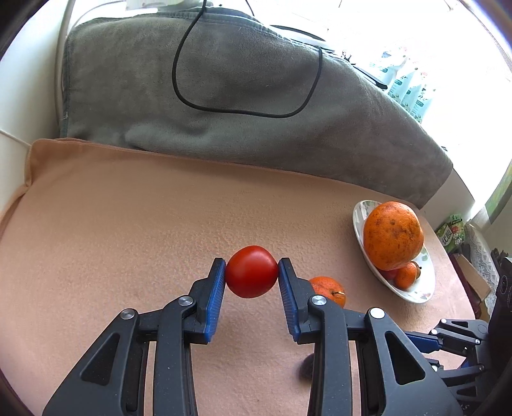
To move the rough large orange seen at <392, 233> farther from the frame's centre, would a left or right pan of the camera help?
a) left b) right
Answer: a) left
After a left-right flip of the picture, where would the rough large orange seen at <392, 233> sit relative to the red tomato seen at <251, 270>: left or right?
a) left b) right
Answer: a) left
